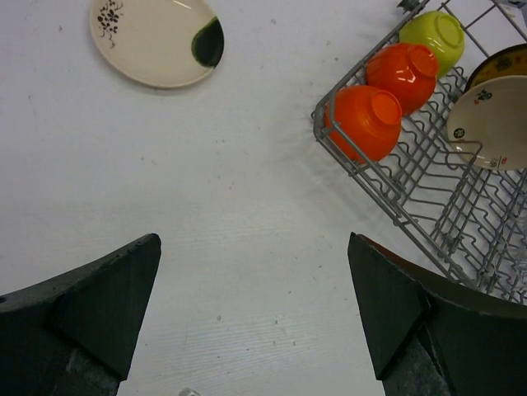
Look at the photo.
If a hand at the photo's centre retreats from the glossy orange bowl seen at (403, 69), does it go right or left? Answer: left
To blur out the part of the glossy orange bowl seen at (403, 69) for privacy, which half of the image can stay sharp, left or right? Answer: left
